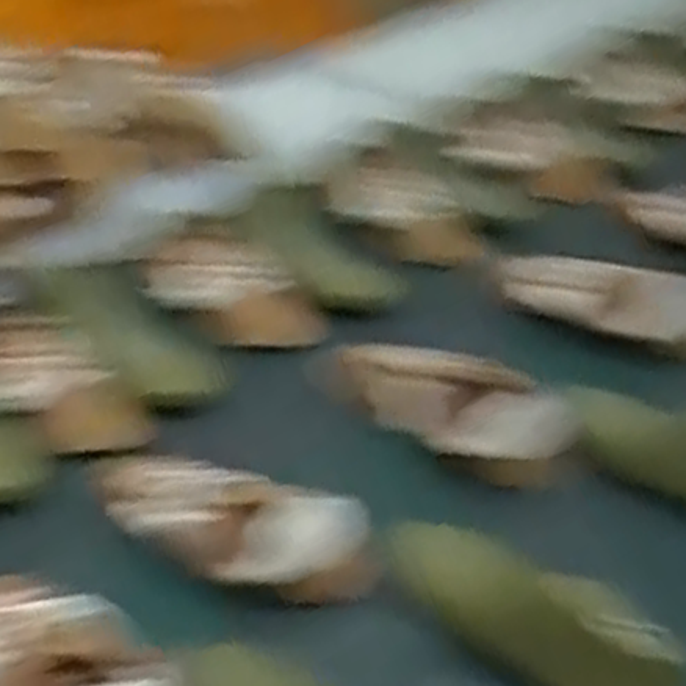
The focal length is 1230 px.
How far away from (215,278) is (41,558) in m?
0.33

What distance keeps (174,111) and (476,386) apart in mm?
535

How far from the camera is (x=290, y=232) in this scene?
4.442 feet

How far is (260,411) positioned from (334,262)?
22.4cm

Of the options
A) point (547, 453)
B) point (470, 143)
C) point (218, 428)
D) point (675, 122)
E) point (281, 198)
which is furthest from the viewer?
point (675, 122)

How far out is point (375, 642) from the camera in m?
0.91

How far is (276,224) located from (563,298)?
0.33 m

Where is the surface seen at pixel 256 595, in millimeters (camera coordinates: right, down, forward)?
(-66, 193, 935)

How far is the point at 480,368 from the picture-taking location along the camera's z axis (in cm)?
103.9

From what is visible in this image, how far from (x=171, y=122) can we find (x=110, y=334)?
291 mm

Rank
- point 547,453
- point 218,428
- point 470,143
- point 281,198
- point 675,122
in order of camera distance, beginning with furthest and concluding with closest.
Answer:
point 675,122
point 470,143
point 281,198
point 218,428
point 547,453

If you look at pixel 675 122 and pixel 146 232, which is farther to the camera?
pixel 675 122

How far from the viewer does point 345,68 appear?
171.9cm

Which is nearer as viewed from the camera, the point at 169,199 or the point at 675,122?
the point at 169,199

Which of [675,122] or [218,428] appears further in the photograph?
[675,122]

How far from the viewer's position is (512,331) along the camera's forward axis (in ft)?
4.18

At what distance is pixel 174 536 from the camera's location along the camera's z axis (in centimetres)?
90.1

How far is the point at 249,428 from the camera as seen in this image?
1208 mm

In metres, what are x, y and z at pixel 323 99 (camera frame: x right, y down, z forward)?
(-0.028, -0.345, 1.736)

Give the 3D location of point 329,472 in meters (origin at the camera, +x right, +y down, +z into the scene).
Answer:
(-0.013, 0.126, 1.199)

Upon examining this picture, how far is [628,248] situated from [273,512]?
26.41 inches

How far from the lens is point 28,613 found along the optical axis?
2.730 feet

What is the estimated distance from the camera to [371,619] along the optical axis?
2.989 ft
